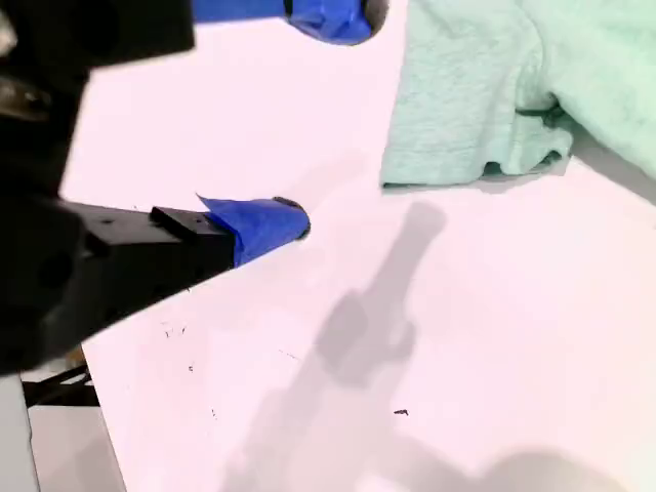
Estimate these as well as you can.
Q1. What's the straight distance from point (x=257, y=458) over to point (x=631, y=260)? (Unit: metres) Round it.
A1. 0.16

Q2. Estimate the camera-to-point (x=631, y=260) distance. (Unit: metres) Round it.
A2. 0.12

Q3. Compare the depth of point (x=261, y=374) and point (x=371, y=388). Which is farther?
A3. point (x=261, y=374)

